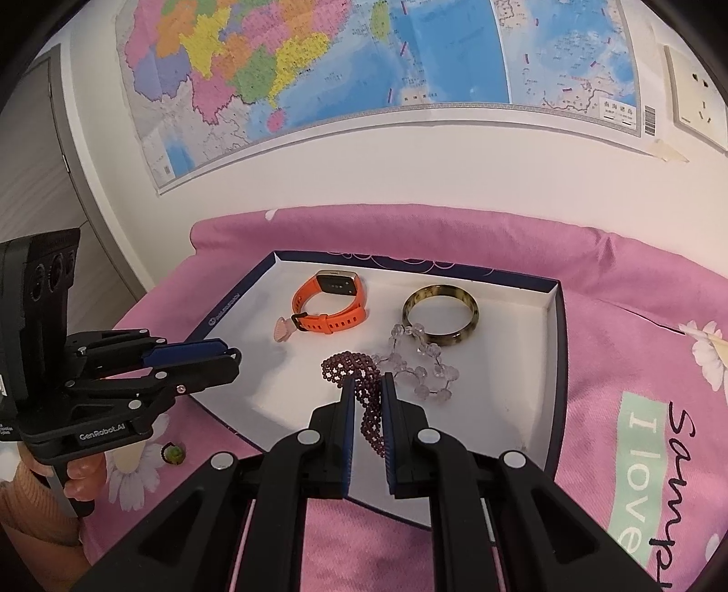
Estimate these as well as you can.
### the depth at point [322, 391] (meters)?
Roughly 0.195 meters from the viewpoint.

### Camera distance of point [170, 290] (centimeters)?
I'd estimate 38.7 centimeters.

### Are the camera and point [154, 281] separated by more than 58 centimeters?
yes

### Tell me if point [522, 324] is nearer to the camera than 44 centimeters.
yes

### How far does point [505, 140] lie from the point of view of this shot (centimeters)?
I'd say 19.8 centimeters.

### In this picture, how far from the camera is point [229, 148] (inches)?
It's about 13.7 inches away.

